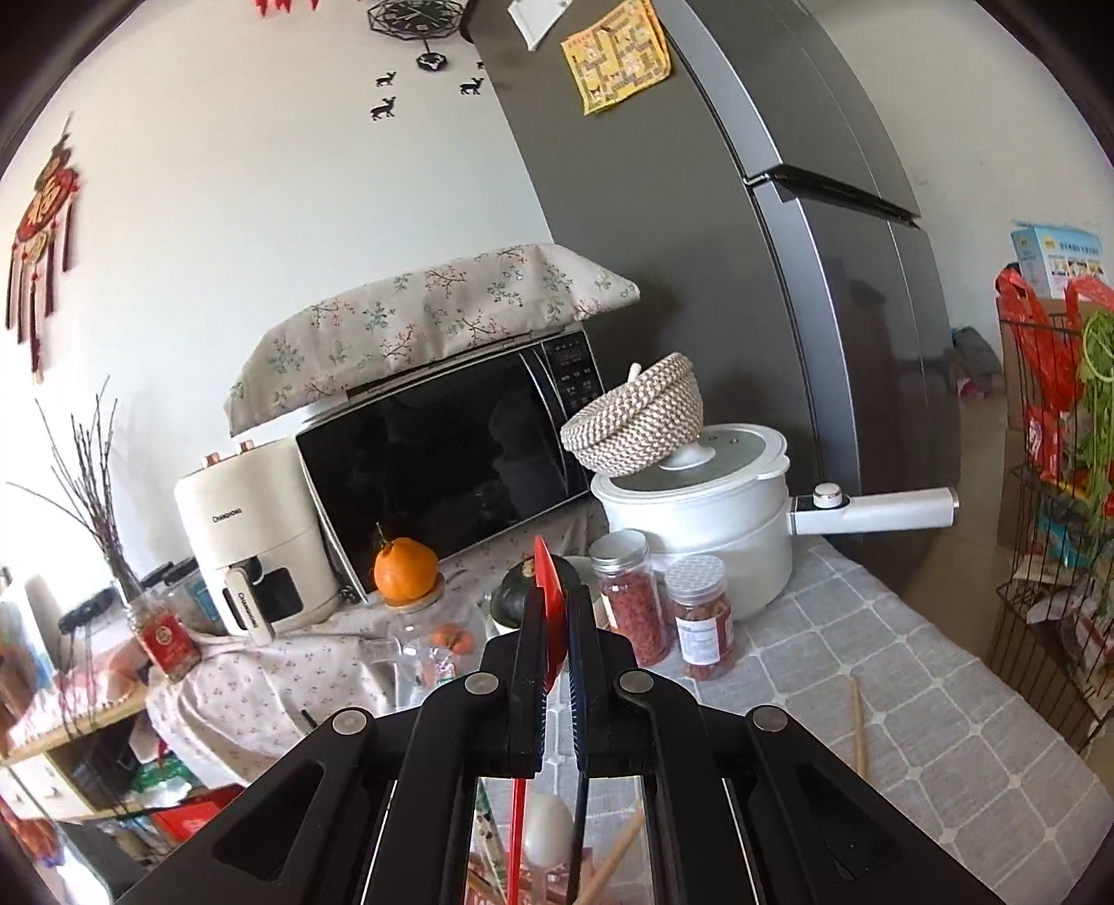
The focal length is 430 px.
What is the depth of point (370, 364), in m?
0.481
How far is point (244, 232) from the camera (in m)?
0.608
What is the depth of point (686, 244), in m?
0.581
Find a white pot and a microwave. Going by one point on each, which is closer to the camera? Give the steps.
White pot: at (725, 504), depth: about 39.1 cm
Microwave: at (446, 454), depth: about 57.2 cm
Comparison: 39.1 < 57.2
Closer to the camera: white pot
